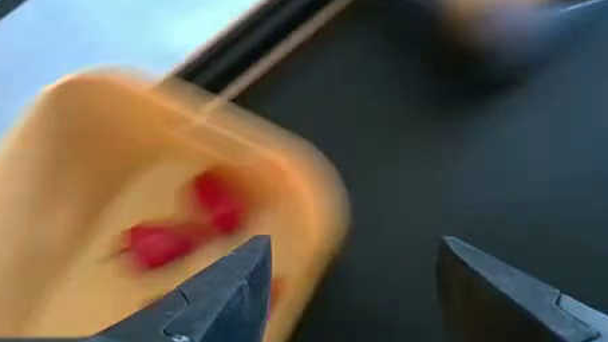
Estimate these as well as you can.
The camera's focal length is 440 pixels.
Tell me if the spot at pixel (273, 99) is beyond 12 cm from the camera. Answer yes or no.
Yes
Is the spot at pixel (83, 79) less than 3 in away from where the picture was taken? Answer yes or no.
No
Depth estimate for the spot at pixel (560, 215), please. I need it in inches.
Approximately 9.0 in.
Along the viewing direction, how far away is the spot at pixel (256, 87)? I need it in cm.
The depth is 27.1 cm.
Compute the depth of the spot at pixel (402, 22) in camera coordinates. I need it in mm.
About 275 mm from the camera.
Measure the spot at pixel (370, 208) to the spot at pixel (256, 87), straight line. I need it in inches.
They're about 4.0 in apart.
